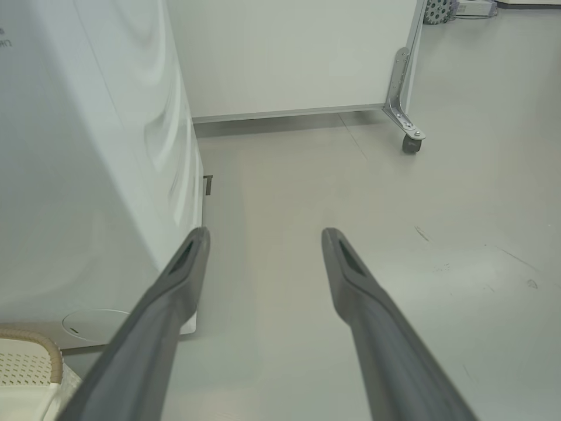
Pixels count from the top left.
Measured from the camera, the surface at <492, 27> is 1814 millimeters away.
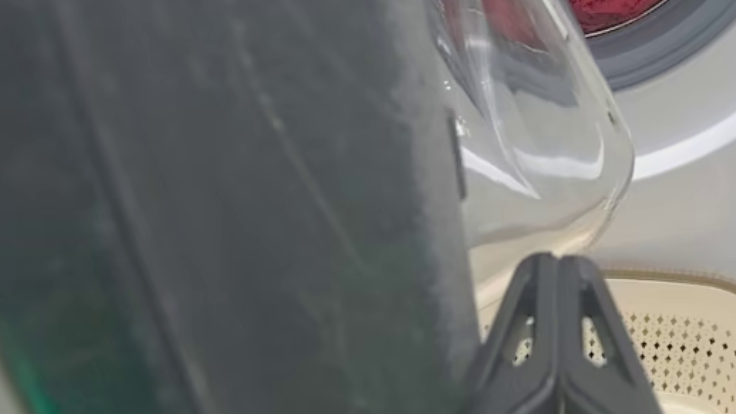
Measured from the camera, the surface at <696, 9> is 439 millimeters away.
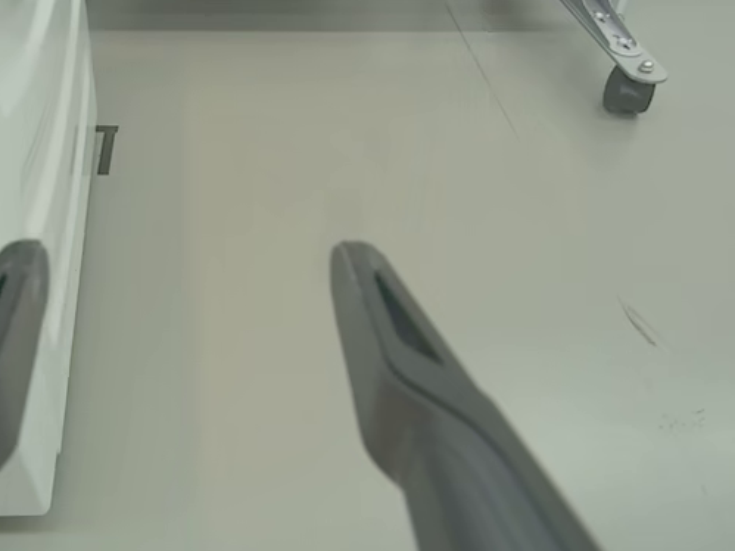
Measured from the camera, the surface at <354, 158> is 716 millimeters away.
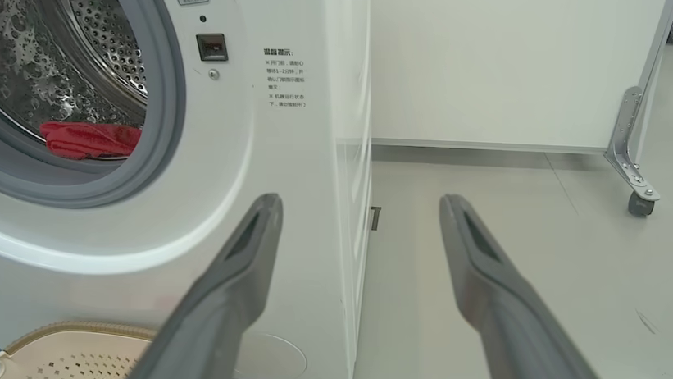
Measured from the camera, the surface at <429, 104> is 905 millimeters away.
